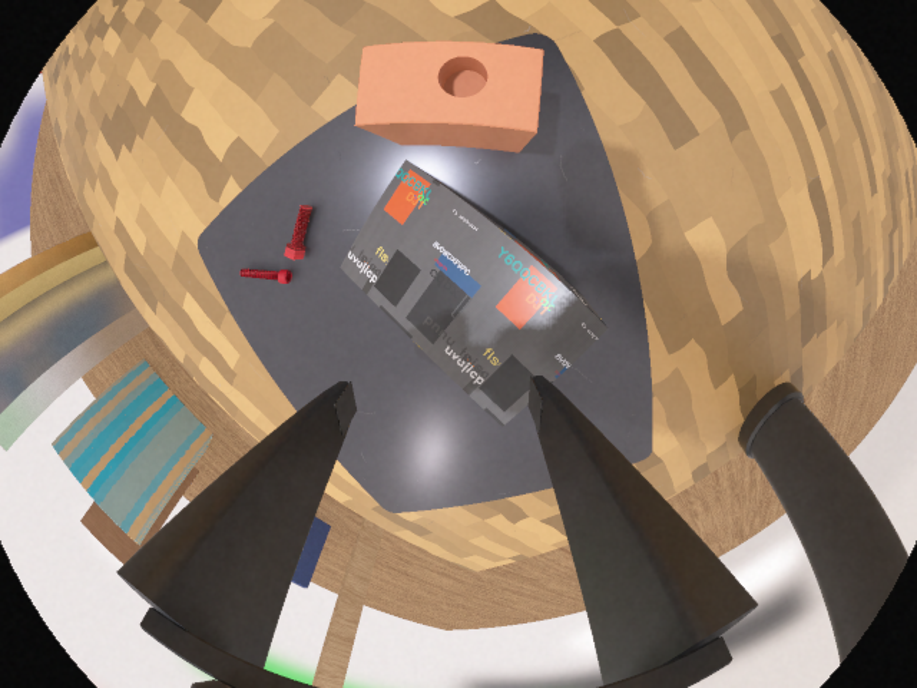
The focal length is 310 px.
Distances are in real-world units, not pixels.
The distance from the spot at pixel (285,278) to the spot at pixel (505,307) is 5.4 inches.
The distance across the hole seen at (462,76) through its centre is 0.6 inches.
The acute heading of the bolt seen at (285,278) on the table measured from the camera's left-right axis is 8 deg.
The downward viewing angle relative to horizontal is 61 deg.
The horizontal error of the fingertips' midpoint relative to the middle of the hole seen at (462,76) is 4.7 inches.
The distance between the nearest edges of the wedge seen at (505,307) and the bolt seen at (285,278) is 1.4 inches.
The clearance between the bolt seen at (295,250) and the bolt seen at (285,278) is 0.5 inches.
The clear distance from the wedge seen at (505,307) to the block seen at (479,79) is 0.3 inches.
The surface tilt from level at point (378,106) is 0 deg.
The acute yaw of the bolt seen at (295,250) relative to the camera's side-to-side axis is 65 deg.
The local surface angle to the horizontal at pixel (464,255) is 21 deg.
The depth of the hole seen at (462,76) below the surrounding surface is 0.6 inches.
